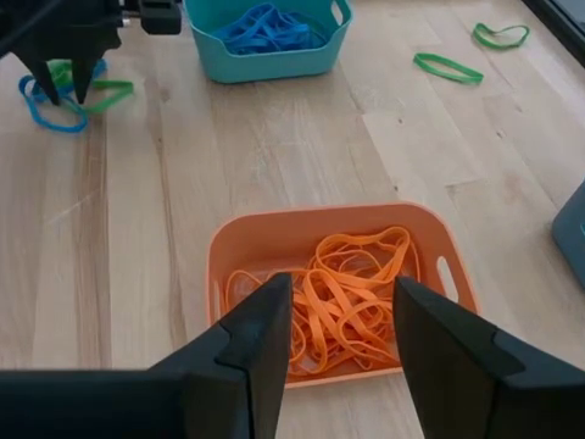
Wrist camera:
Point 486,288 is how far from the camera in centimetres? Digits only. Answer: 29.6
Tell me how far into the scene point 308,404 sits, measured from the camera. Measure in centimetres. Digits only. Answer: 24.7
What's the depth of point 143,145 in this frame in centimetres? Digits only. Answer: 34.7
